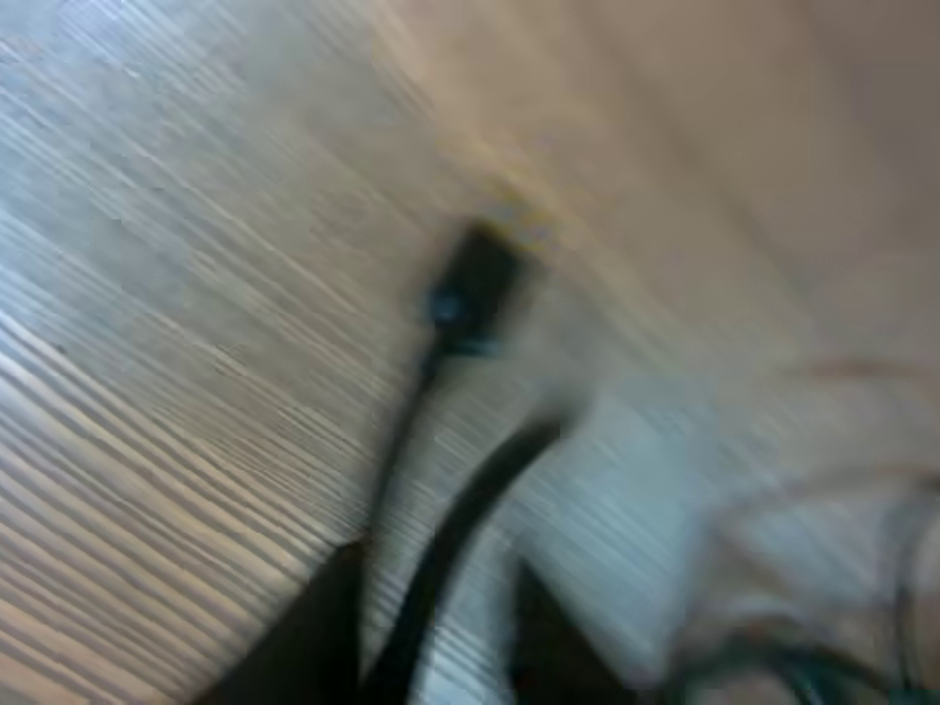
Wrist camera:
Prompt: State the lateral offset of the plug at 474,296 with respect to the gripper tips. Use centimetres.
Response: Right 1.3 cm

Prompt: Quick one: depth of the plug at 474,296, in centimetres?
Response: 20.1 cm

